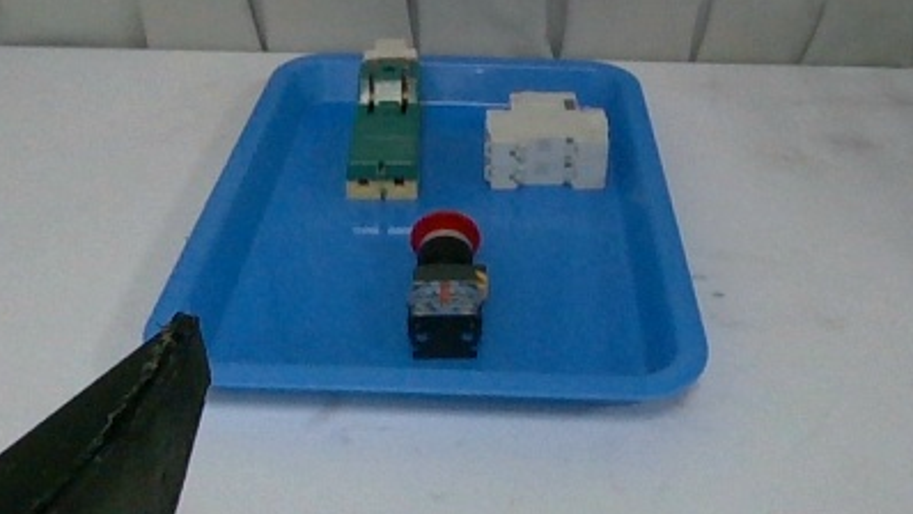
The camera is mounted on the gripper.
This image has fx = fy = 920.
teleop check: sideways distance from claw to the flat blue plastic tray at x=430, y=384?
Probably 2.9 centimetres left.
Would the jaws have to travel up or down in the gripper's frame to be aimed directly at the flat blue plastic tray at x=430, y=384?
The gripper should go down.
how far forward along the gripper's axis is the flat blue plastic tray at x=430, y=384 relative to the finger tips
About 22.5 centimetres.
